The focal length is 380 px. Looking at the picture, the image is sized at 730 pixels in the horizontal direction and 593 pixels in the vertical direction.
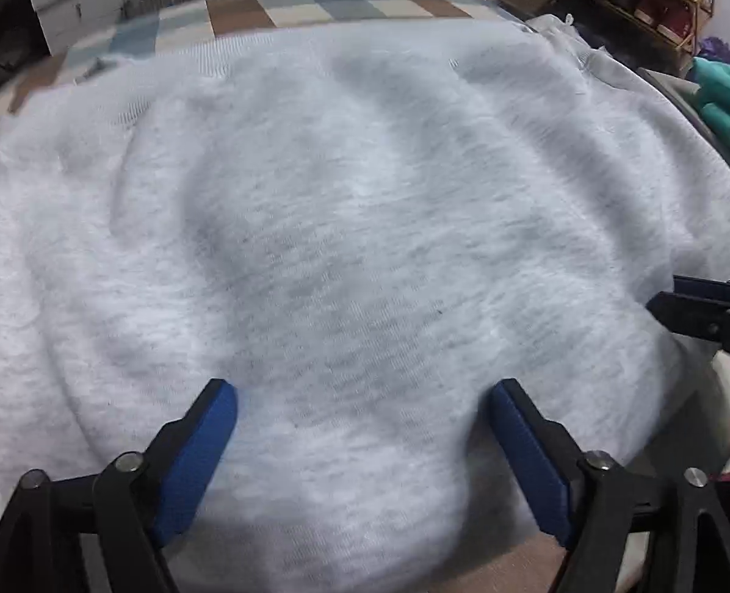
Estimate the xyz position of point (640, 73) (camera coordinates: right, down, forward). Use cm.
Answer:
(87.8, -69.7, 79.3)

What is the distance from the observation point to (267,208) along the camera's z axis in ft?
0.46

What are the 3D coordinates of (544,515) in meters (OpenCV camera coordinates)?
(0.044, 0.055, 0.074)

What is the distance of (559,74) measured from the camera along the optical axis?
0.20 m

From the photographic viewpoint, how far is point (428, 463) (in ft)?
0.37

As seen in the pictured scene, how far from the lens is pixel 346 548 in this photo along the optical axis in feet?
0.33

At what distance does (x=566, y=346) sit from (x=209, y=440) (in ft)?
0.43

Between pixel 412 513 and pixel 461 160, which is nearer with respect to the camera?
pixel 412 513

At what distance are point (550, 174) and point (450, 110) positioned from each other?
60mm

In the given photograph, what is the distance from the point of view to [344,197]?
143mm

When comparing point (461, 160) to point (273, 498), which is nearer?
point (273, 498)

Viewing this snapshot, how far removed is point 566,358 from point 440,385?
0.06 meters

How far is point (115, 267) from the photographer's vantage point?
13.2 centimetres

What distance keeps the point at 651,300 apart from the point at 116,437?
8.84 inches

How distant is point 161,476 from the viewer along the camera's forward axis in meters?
0.07

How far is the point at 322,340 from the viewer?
12.6cm

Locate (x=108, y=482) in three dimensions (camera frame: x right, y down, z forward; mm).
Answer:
(-59, 44, 65)

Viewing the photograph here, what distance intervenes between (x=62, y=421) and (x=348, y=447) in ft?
0.35

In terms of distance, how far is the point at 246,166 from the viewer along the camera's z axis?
0.482ft

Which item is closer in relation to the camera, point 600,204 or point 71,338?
point 71,338

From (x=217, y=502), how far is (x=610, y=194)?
0.22 metres
